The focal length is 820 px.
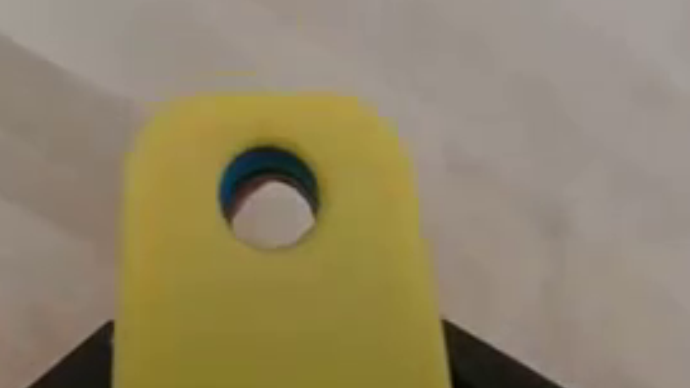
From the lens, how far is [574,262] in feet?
1.05

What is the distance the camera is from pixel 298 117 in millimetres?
89

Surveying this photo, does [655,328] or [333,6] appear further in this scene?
[655,328]

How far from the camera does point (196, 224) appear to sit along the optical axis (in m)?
0.08

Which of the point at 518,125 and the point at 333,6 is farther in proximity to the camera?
the point at 518,125

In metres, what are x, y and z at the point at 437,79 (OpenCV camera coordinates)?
(0.029, -0.038, 0.284)

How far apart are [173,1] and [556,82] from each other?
13.2 centimetres

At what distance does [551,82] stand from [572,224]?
53mm

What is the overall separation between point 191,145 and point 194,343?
0.02 meters

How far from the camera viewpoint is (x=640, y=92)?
306 millimetres

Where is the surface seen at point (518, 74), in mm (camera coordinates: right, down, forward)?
(56, -40, 292)

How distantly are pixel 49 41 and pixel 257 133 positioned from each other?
182 mm

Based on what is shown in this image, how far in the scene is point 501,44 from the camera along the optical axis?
0.939ft

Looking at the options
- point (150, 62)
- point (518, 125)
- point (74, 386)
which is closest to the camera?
point (74, 386)

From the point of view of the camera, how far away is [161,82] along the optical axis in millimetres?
258

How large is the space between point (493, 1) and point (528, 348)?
0.429 ft

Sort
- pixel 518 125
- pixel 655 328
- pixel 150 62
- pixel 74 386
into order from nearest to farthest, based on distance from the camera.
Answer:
pixel 74 386 < pixel 150 62 < pixel 518 125 < pixel 655 328

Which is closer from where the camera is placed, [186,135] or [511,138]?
[186,135]

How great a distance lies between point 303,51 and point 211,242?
0.637 ft

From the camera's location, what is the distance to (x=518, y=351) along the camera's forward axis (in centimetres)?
32.6

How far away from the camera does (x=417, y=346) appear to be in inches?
3.22

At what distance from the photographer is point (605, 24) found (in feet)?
0.97

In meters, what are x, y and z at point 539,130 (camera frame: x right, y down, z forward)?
(0.064, -0.021, 0.300)
